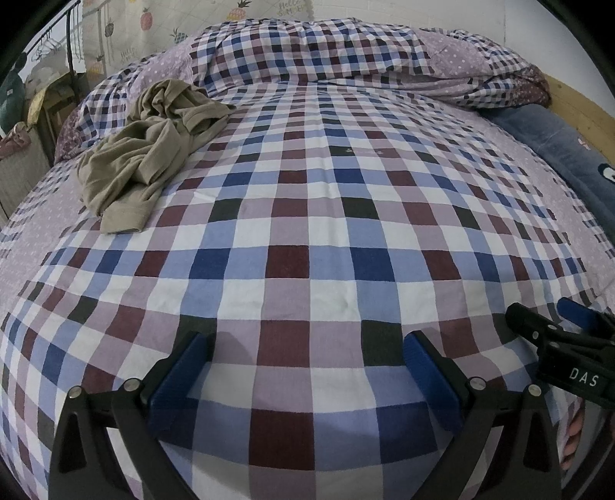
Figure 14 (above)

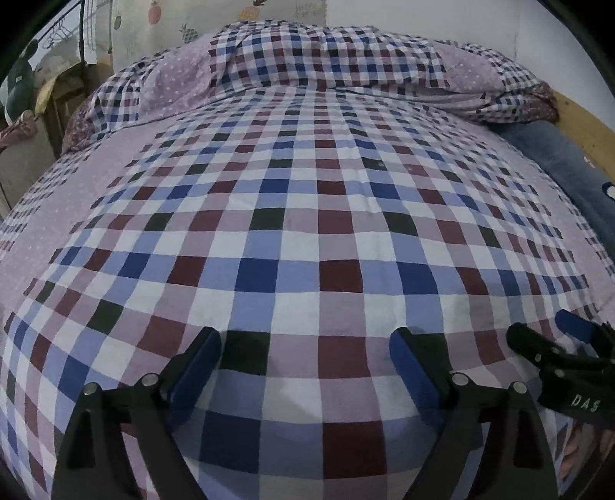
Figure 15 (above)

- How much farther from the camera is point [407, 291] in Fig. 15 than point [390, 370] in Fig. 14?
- 43 millimetres
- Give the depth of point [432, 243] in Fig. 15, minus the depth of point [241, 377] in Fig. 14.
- 70 millimetres
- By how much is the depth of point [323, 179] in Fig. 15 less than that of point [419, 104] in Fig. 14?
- 233 millimetres
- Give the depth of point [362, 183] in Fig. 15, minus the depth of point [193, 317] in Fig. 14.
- 93 millimetres
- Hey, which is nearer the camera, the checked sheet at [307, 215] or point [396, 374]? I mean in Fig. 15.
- point [396, 374]
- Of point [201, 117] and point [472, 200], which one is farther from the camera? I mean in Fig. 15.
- point [201, 117]
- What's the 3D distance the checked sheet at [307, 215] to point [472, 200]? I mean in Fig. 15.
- 189 millimetres
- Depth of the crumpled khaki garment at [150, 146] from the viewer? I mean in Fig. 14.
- 199 millimetres
